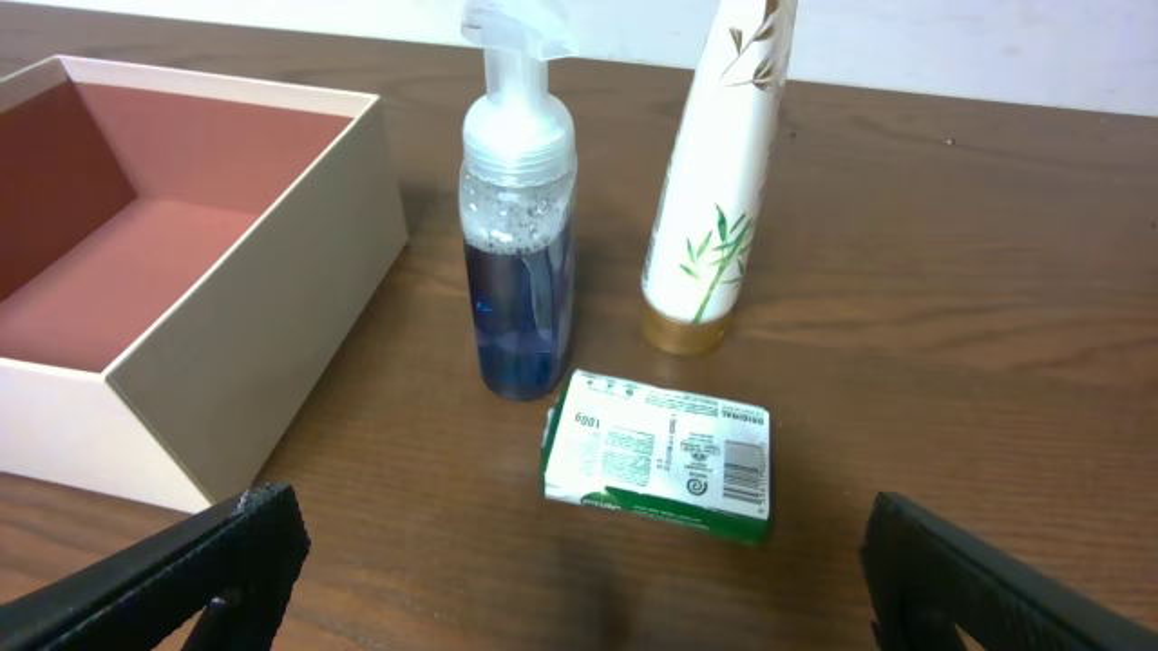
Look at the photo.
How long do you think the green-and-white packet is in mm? 90
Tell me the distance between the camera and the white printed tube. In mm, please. 231
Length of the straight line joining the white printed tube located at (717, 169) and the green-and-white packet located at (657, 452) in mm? 115
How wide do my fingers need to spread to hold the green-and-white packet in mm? 54
